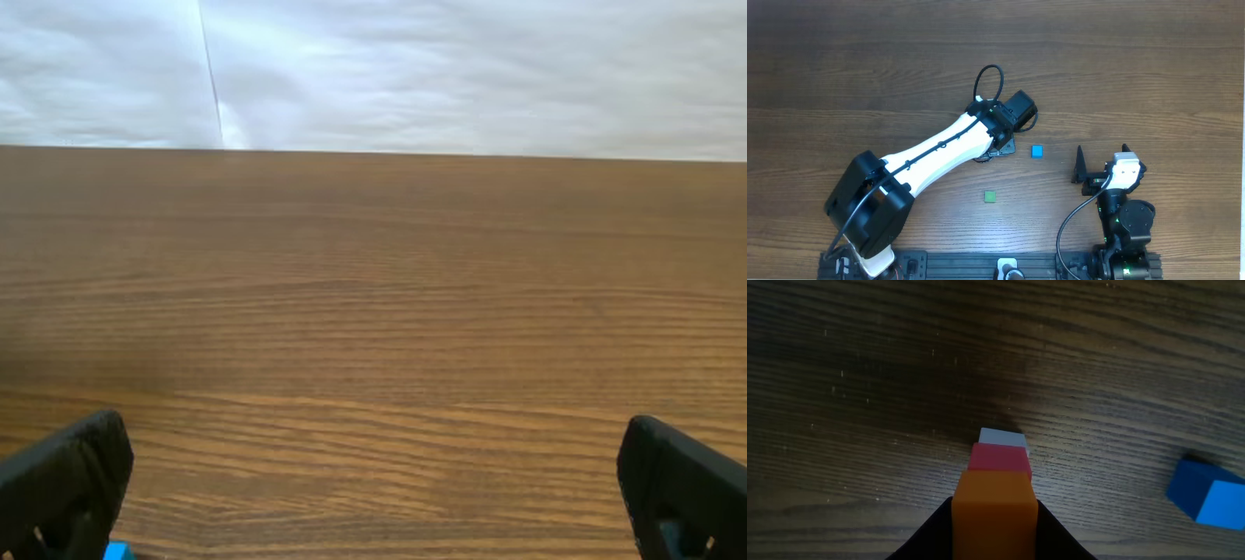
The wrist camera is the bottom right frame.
The end effector points straight at the orange cube @ [995, 512] after shifting 0.2 cm right and 1.7 cm up.
The arm brings its fingertips to the pale grey cube @ [1002, 438] by translating the gripper 0.3 cm right, 0.4 cm up and 4.9 cm forward.
Measured sideways from the fingers, the position of the blue cube @ [1208, 495] is 11.1 cm right.
The in-plane displacement between the gripper axis and the red cube @ [1000, 458] amounts to 0.3 cm right and 1.2 cm up.
The picture puts the orange cube @ [995, 512] at a depth of 7.6 cm.
The camera depth at the blue cube @ [1208, 495] is 13.0 cm.
